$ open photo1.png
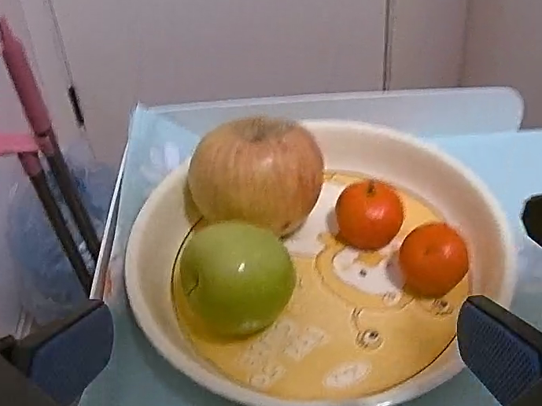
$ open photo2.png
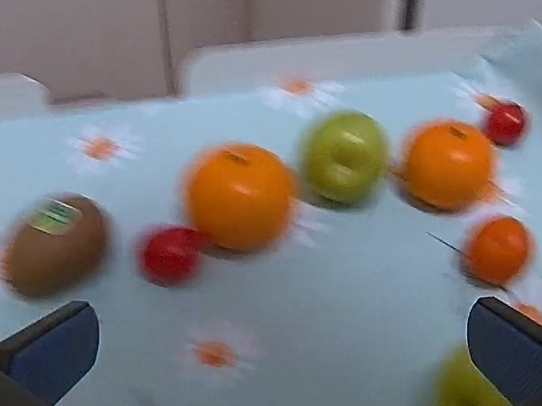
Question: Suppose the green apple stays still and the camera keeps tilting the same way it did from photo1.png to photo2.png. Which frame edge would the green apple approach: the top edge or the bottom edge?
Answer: the top edge

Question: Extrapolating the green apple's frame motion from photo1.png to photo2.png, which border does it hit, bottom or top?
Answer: top

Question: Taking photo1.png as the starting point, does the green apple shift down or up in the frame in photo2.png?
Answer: up

